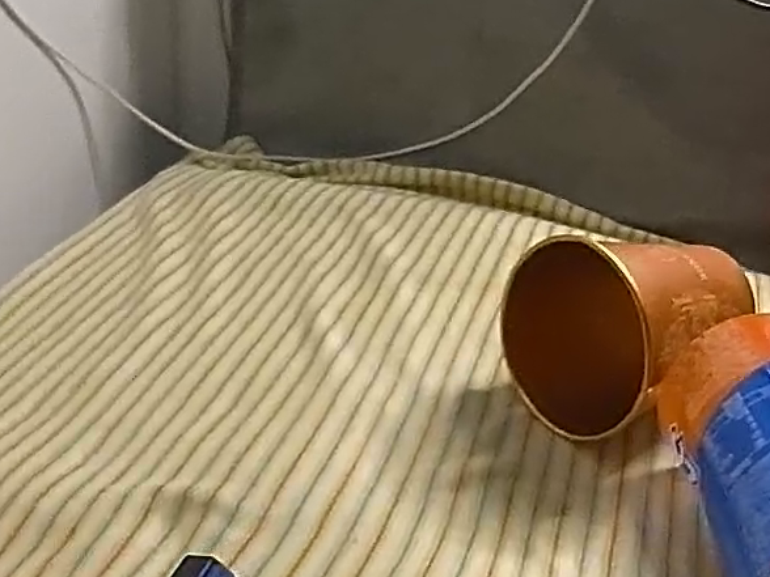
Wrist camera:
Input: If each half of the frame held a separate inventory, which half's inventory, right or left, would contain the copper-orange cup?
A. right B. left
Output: A
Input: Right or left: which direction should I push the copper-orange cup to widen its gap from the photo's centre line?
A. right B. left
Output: A
